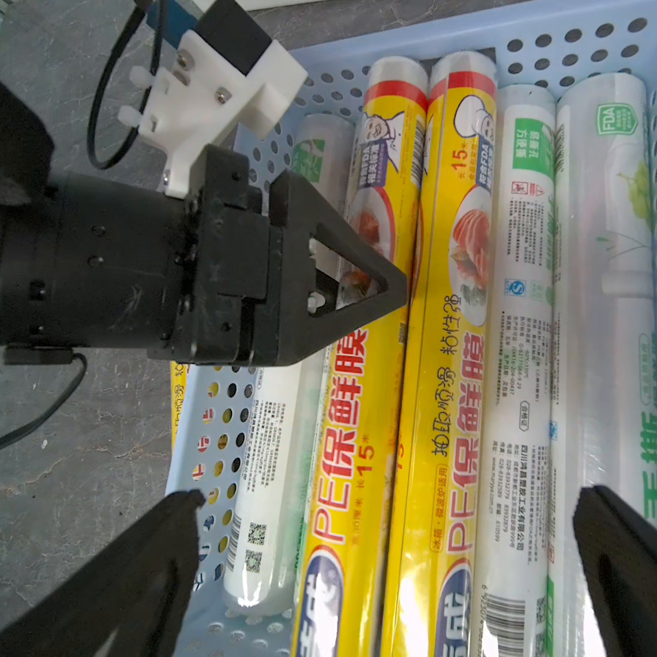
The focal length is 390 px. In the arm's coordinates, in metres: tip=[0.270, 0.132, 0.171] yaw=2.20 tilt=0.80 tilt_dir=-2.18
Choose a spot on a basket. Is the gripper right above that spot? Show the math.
Basket: pixel (636, 26)
Spot straight below the gripper: (448, 478)
Offset right in the image ≈ 0.106 m
Offset up in the image ≈ 0.210 m
Image right, in the arm's axes = (cos(yaw), sin(yaw)) = (cos(2.20), sin(2.20)) = (-0.589, 0.808)
Image up, in the arm's axes = (-sin(yaw), cos(yaw)) = (-0.808, -0.589)
Move = offset right × image right + offset up × image up = 0.106 × (-0.589, 0.808) + 0.210 × (-0.808, -0.589) = (-0.232, -0.038) m
Target = tip + move = (0.270, 0.132) + (-0.232, -0.038) = (0.038, 0.094) m
Length of the move = √((-0.232)² + (-0.038)²) = 0.235 m
Lined up (within 0.02 m)? 0.235 ≥ 0.02, so no
